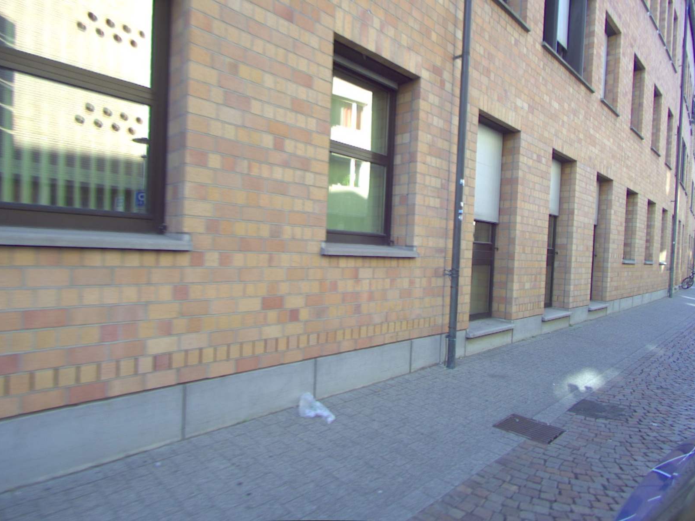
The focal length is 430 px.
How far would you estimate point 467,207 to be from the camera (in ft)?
20.5

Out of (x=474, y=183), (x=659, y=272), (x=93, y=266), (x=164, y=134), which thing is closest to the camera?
(x=93, y=266)

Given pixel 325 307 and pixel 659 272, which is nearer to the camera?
pixel 325 307

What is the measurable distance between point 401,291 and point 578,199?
21.3 ft

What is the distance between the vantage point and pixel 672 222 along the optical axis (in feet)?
60.6

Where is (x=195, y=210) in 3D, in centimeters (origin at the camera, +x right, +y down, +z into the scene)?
(-118, -37, 325)

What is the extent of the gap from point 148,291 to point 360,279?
226cm

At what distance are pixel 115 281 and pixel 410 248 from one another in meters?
3.45

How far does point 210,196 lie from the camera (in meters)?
3.33

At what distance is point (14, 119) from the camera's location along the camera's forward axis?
9.36 ft

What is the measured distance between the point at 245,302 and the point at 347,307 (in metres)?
1.26

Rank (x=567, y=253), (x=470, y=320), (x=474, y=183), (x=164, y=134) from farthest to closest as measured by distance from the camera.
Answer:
(x=567, y=253), (x=470, y=320), (x=474, y=183), (x=164, y=134)

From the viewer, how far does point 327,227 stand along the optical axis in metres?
4.25

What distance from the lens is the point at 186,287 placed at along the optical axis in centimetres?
322

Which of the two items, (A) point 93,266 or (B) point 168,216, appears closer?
(A) point 93,266

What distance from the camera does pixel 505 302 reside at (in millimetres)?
7752

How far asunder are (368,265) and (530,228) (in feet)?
14.6

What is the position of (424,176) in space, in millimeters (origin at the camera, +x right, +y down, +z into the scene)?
(952, -1017, 5456)

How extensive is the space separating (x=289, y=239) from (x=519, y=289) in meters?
5.21

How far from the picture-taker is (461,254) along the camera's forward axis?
623cm

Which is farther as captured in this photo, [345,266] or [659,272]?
[659,272]

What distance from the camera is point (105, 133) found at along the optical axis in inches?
126

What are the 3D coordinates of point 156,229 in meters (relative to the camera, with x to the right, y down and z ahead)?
(-1.55, -0.24, 3.38)
